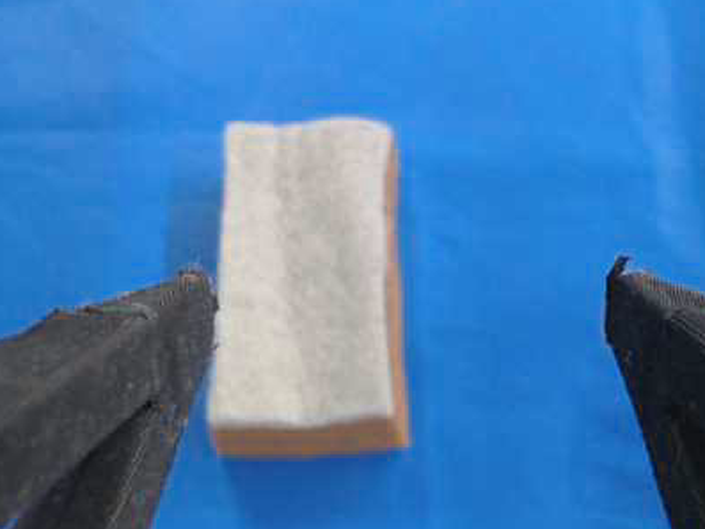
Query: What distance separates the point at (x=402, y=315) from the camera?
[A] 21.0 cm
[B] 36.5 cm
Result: B
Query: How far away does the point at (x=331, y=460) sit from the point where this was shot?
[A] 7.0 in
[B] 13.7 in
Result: B
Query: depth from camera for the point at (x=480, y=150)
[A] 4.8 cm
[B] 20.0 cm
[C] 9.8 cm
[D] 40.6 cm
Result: D
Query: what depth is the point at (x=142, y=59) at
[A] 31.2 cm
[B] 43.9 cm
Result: B
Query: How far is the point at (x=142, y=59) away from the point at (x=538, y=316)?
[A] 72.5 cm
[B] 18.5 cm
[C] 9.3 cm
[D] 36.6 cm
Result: B
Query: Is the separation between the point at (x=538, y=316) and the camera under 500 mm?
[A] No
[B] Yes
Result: B
